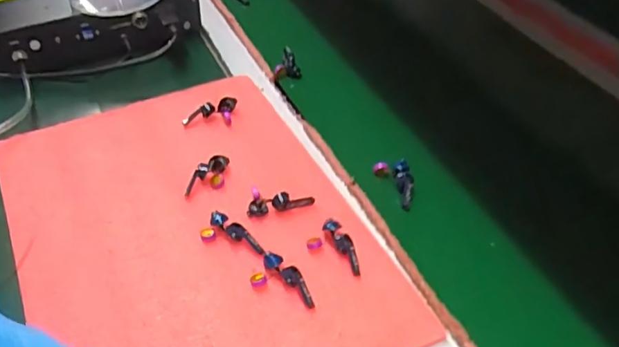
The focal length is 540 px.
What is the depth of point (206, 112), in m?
0.51
